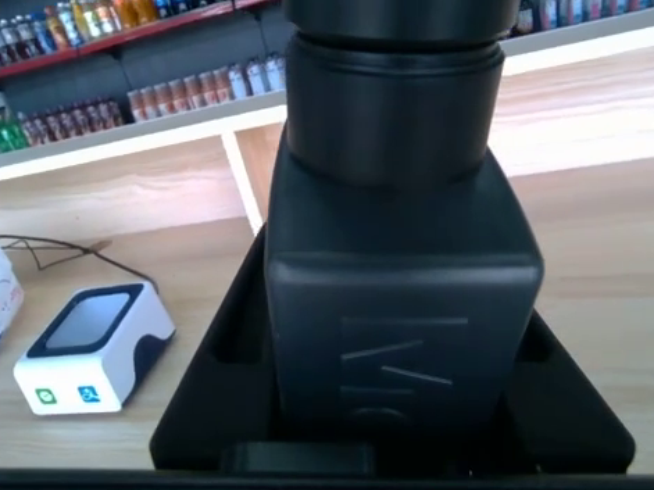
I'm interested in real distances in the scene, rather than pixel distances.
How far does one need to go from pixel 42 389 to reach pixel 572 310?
1.473 ft

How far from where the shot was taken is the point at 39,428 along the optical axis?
1.297 ft

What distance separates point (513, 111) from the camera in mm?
561

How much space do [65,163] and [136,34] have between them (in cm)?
150.5

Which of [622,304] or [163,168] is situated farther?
[163,168]

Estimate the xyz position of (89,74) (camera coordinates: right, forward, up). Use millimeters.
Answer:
(-1106, 2118, 797)

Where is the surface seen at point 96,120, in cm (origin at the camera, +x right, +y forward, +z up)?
(-103.8, 205.1, 56.4)

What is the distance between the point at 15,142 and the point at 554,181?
220.4 cm

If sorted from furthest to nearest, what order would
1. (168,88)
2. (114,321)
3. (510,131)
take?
(168,88)
(510,131)
(114,321)

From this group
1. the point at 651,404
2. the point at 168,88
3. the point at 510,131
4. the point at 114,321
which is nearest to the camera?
the point at 651,404

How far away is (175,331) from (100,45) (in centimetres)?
187.1

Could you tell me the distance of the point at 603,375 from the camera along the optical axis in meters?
0.308

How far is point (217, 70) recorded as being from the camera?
2.080 metres

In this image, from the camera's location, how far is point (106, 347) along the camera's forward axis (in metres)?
0.386

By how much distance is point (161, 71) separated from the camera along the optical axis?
82.85 inches

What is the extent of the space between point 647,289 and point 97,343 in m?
0.464

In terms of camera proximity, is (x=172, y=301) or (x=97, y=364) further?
(x=172, y=301)

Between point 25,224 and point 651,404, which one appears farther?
point 25,224

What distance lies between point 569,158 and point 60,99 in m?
2.336

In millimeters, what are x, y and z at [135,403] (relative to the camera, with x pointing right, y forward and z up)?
(-166, 394, -138)

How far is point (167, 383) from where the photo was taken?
410 millimetres

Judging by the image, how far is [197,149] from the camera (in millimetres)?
625

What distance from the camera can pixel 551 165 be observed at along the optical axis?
595 mm
